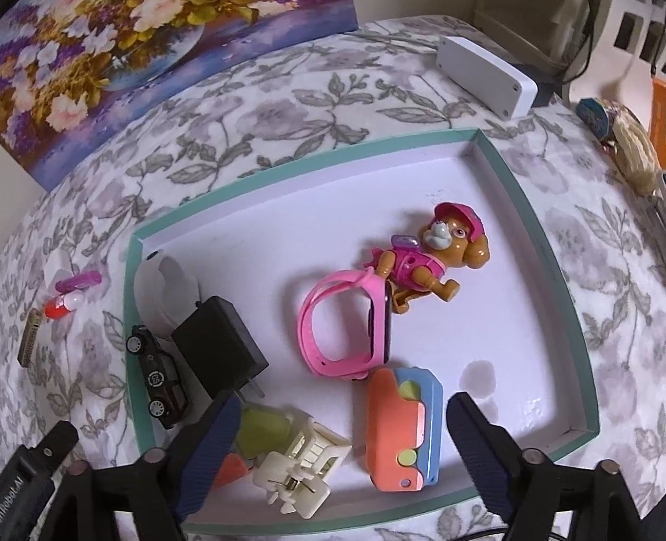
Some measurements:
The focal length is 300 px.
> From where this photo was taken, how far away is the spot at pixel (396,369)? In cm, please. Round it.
Estimated at 15 cm.
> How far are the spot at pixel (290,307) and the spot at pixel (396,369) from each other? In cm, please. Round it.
Close to 8 cm.
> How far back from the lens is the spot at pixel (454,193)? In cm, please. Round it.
The camera is 21 cm from the spot at pixel (454,193).
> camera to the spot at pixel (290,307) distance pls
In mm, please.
193 mm.
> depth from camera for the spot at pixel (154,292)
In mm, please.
The spot at pixel (154,292) sits about 166 mm away.
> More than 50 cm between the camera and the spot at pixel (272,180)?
no
